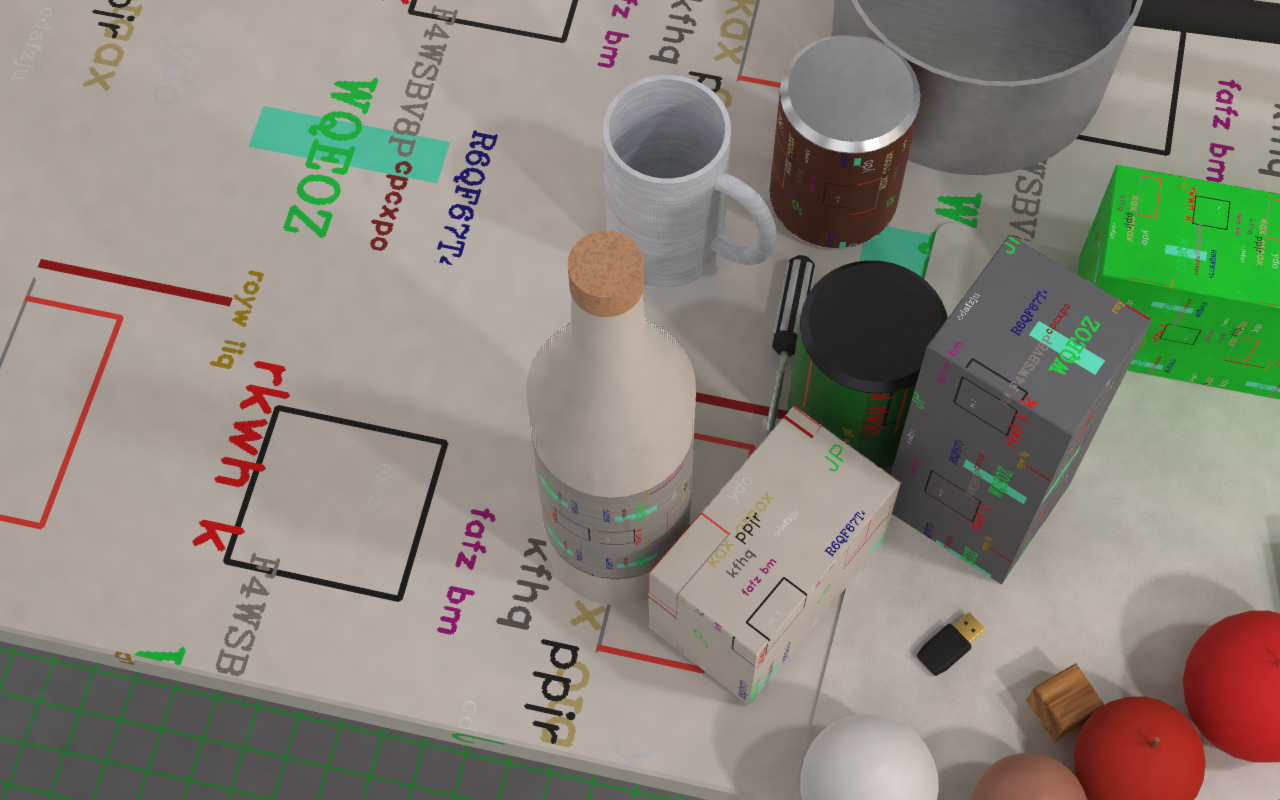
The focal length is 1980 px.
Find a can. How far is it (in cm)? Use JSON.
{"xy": [864, 353], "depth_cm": 97.2}
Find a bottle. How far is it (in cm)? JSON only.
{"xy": [611, 429], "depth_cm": 85.3}
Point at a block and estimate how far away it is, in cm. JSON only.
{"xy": [1064, 702], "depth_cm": 98.4}
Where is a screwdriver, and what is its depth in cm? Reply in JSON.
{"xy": [788, 322], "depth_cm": 108.8}
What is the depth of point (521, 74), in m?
1.18
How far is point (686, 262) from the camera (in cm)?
109.3
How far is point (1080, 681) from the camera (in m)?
0.99
